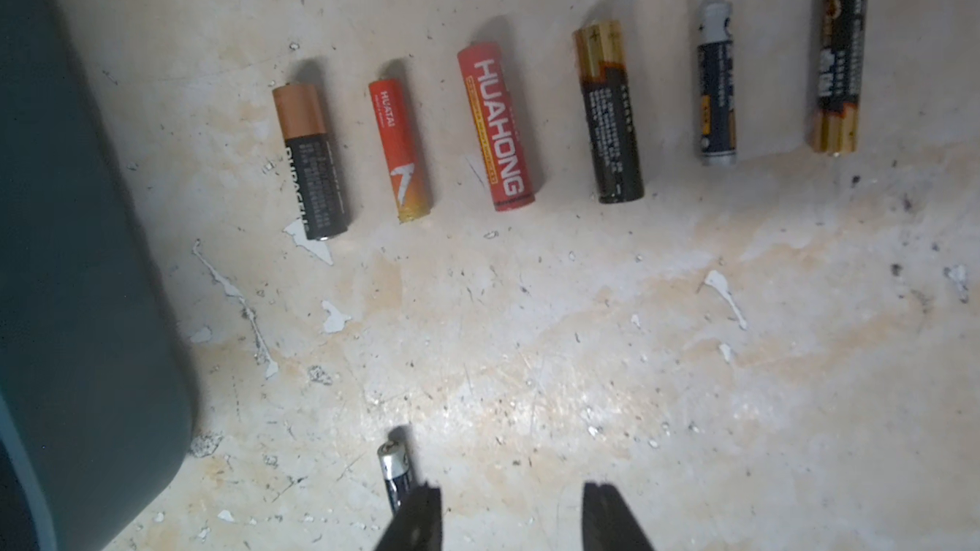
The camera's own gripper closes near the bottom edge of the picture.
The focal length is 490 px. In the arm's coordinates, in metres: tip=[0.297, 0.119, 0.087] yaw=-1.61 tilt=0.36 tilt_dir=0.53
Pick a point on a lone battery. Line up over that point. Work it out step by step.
Lone battery: at (397, 472)
Where the gripper would land: (548, 356)
Error right in the image ≈ -0.054 m
Error up in the image ≈ -0.044 m
Image right, in the arm's axes = (cos(yaw), sin(yaw)) = (cos(-1.61), sin(-1.61)) = (-0.039, -0.999)
Image up, in the arm's axes = (-sin(yaw), cos(yaw)) = (0.999, -0.039)
Move = error right · image right + error up · image up = -0.054 · (-0.039, -0.999) + (-0.044) · (0.999, -0.039) = (-0.042, 0.056) m
Target = tip + move = (0.297, 0.119) + (-0.042, 0.056) = (0.255, 0.175) m
Length of the move = √((-0.042)² + 0.056²) = 0.070 m
Lined up before the move (within 0.02 m)? 0.070 ≥ 0.02, so no
